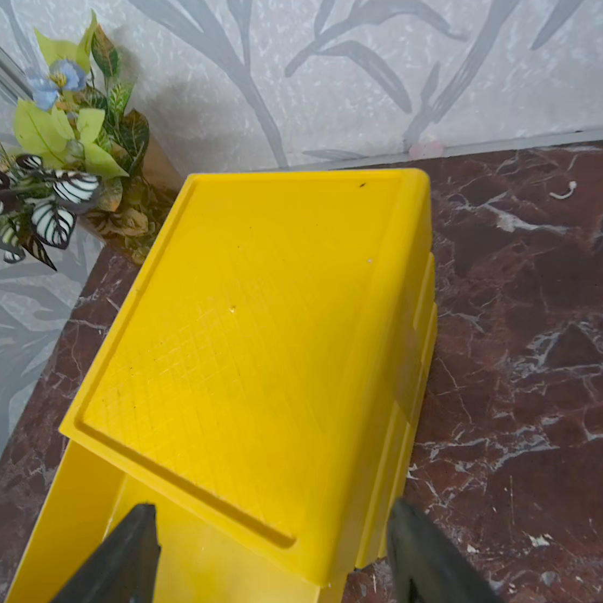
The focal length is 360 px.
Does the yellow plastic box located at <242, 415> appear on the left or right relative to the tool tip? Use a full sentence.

For alignment with the yellow plastic box located at <242, 415>, the direction of travel is left.

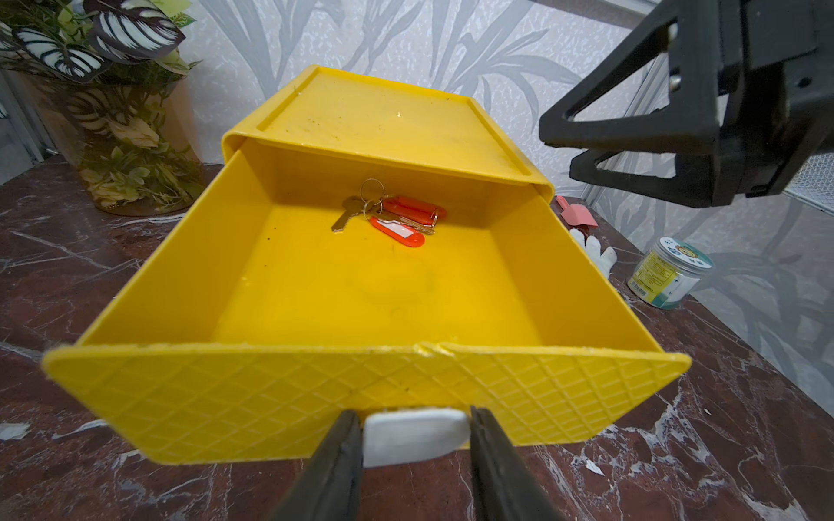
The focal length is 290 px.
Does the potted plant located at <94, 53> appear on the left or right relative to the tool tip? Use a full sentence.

For alignment with the potted plant located at <94, 53>, the direction of travel is left.

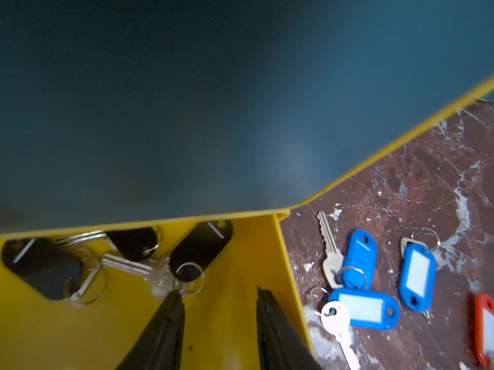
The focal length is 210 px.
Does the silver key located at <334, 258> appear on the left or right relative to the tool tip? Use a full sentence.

For alignment with the silver key located at <334, 258>, the direction of travel is right.

